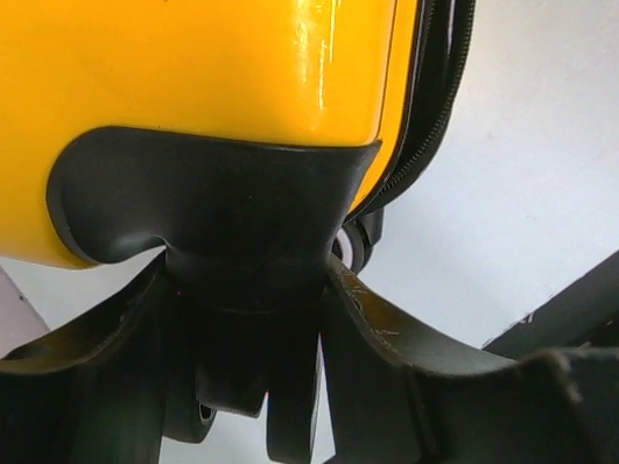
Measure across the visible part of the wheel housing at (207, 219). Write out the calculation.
Actual span: about 6.6 cm
Edges: (49, 210), (337, 227)
Span in pixels = sqrt((337 - 49)^2 + (227 - 210)^2) = 289 px
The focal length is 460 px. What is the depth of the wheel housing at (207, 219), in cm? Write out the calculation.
Distance from the camera = focal length * actual span / span in pixels = 460 * 6.6 / 289 = 10.5 cm
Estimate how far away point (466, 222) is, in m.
0.290
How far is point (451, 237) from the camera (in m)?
0.294
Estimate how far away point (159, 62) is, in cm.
8.8
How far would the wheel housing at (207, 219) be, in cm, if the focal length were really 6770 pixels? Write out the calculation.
Distance from the camera = focal length * actual span / span in pixels = 6770 * 6.6 / 289 = 154.6 cm
